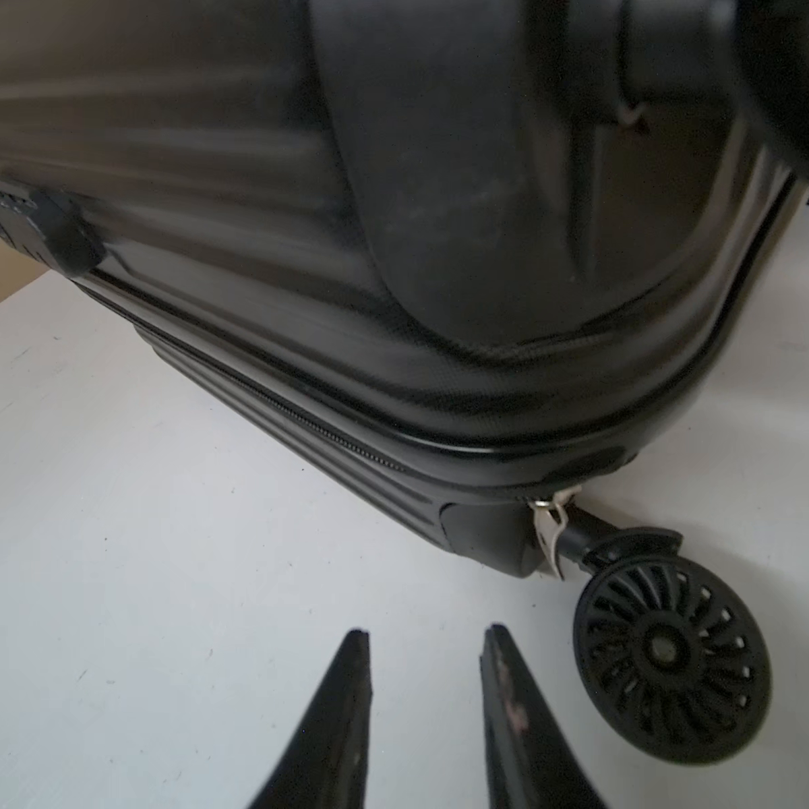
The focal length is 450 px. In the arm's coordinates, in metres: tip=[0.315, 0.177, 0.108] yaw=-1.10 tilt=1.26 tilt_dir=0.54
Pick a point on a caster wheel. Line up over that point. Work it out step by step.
Caster wheel: at (670, 650)
Where the gripper would land: (470, 753)
Gap right in the image ≈ 0.070 m
Gap up in the image ≈ 0.021 m
Image right, in the arm's axes = (cos(yaw), sin(yaw)) = (cos(-1.10), sin(-1.10)) = (0.454, -0.891)
Image up, in the arm's axes = (-sin(yaw), cos(yaw)) = (0.891, 0.454)
Move = gap right * image right + gap up * image up = 0.070 * (0.454, -0.891) + 0.021 * (0.891, 0.454) = (0.050, -0.053) m
Goal = tip + move = (0.315, 0.177) + (0.050, -0.053) = (0.365, 0.124) m
Length of the move = sqrt(0.050^2 + (-0.053)^2) = 0.073 m
Lined up to begin with (within 0.02 m)? 0.073 >= 0.02, so no
